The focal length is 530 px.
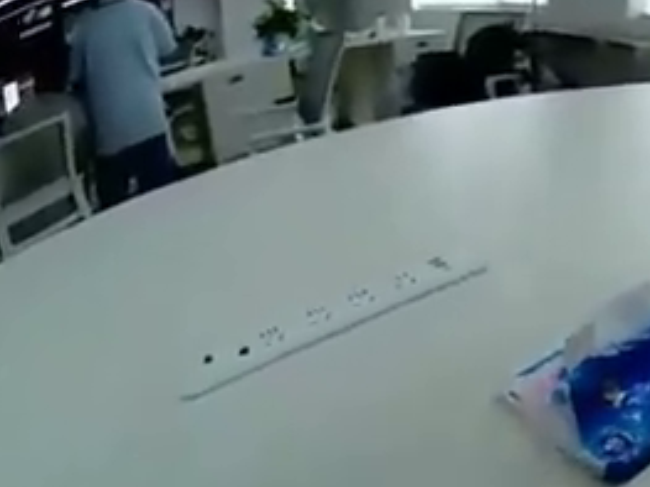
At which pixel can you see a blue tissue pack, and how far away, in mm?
(624, 386), 276 mm

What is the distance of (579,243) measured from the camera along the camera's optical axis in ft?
1.556

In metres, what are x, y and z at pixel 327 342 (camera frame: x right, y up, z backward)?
(0.001, -0.077, -0.415)

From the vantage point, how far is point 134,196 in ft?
8.188

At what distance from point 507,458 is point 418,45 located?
3229 mm

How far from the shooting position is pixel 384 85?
126.03 inches

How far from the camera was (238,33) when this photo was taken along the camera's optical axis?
5.424 meters

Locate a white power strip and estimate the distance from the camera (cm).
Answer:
(332, 330), 42.9 cm

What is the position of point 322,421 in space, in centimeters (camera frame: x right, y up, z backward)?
(-0.6, -11.6, -33.9)

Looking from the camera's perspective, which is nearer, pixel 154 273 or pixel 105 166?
pixel 154 273

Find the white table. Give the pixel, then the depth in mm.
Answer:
[520, 181], 641 mm

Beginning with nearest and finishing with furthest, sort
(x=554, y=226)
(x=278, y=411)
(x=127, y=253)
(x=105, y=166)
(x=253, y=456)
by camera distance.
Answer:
1. (x=253, y=456)
2. (x=278, y=411)
3. (x=554, y=226)
4. (x=127, y=253)
5. (x=105, y=166)

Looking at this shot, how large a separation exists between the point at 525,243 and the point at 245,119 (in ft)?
8.988

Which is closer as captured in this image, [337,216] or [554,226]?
[554,226]

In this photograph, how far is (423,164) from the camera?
2.485ft

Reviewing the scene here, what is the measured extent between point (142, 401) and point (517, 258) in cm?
36.2

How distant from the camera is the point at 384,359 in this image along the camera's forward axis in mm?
380

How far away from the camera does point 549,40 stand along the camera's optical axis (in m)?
2.477

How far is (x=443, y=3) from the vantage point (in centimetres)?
392.4

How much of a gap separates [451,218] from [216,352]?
0.295 meters
